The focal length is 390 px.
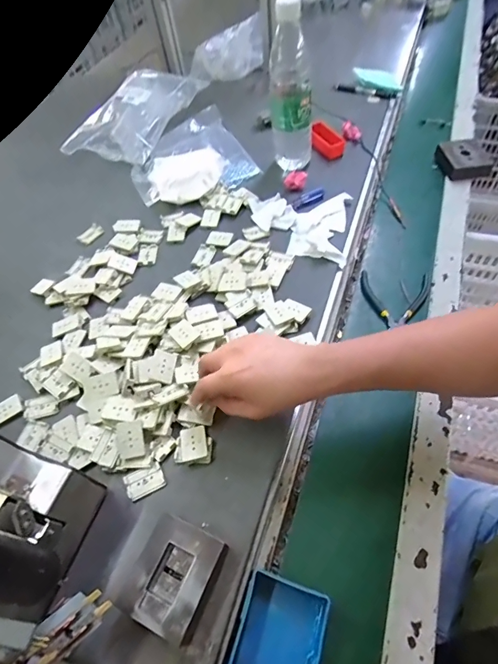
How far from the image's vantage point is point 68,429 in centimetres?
43.8

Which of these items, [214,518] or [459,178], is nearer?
[214,518]

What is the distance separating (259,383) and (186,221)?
34.8cm

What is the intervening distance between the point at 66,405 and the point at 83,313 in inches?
5.30

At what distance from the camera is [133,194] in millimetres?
653

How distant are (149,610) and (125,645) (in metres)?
0.036

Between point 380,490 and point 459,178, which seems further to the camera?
point 459,178

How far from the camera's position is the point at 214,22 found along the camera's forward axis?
813 millimetres

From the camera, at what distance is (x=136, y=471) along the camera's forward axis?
40.6 cm

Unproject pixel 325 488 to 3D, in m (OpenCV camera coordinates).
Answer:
(0.092, 0.188, 0.470)

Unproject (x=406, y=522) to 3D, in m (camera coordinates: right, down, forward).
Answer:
(0.154, 0.186, 0.383)

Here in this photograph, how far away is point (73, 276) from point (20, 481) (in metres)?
0.318

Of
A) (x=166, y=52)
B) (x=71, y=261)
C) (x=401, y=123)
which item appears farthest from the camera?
(x=166, y=52)

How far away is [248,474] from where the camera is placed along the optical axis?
398mm

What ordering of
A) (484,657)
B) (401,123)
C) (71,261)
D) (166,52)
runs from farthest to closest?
(166,52) > (401,123) > (71,261) > (484,657)

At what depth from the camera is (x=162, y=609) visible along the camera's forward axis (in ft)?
1.065

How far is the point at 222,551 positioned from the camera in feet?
1.130

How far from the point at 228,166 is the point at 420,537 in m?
0.606

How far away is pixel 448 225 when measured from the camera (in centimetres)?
59.1

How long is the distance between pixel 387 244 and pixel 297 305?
0.195 meters

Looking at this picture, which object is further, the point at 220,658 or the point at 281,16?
the point at 281,16

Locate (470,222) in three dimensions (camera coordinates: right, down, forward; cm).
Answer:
(72.3, -35.8, 128.3)

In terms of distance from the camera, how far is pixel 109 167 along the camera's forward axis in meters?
0.705
